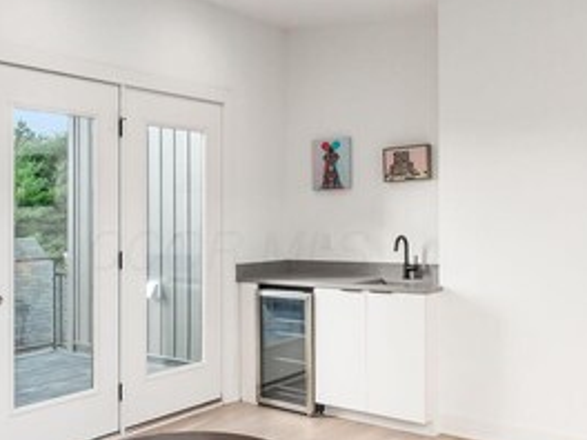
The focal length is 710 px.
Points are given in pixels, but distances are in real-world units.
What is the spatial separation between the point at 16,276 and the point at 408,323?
2271 mm

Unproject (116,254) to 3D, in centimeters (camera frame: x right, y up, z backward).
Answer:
(-101, -20, -395)

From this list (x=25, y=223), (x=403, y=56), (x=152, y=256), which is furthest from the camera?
(x=403, y=56)

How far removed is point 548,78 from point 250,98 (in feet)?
6.23

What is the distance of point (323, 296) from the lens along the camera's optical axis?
4.57 meters

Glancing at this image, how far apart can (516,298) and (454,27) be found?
1.65 metres

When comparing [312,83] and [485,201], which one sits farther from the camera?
[312,83]

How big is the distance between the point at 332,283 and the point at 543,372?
1.35 m

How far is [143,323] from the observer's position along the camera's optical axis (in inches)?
163

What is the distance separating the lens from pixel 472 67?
14.3ft

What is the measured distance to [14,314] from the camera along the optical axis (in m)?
3.41

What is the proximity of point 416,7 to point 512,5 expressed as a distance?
0.69m

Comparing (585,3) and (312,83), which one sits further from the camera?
(312,83)

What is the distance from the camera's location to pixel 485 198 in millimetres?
4308

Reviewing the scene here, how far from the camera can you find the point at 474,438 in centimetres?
429

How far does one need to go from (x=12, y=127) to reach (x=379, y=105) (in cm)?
258

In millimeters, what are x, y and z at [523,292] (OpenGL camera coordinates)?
(1298, -421, -4181)

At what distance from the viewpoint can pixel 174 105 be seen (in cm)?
433

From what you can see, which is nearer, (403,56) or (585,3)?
(585,3)

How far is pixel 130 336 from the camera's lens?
13.3 ft

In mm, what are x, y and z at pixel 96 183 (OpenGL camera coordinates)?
(-1090, 198, -3829)

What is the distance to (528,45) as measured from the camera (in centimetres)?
419

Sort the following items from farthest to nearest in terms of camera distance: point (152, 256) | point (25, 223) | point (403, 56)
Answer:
point (403, 56), point (152, 256), point (25, 223)
